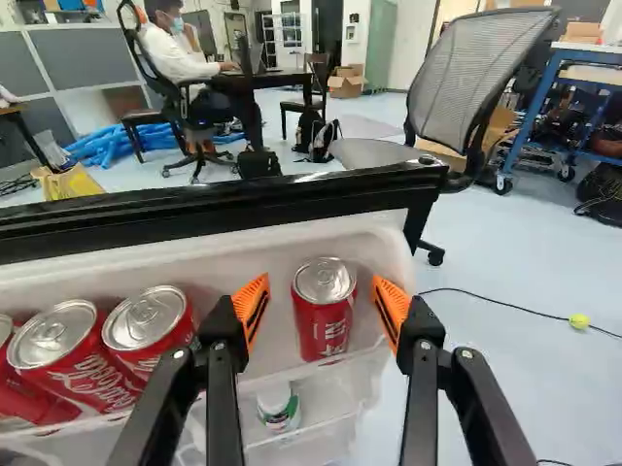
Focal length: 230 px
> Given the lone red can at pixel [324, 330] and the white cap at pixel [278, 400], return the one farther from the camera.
the white cap
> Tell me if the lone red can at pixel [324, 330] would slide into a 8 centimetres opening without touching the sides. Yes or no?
yes
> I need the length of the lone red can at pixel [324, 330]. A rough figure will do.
10 centimetres
